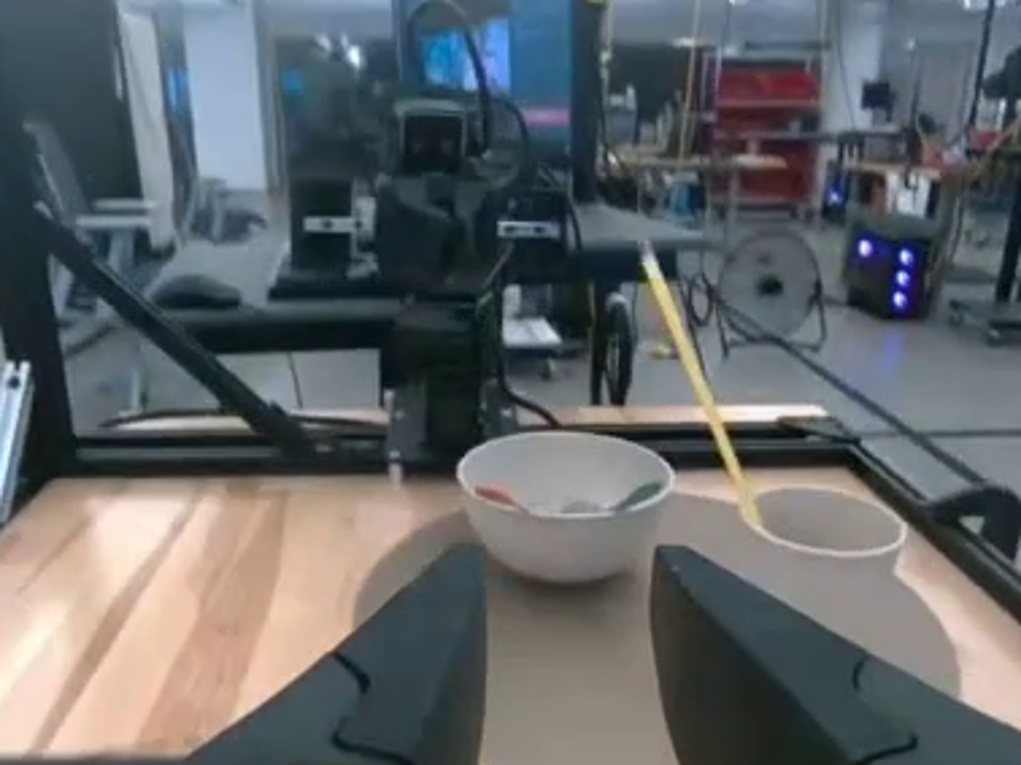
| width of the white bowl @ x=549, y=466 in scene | 12.8 cm. |
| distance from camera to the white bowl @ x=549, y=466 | 68.6 cm. |
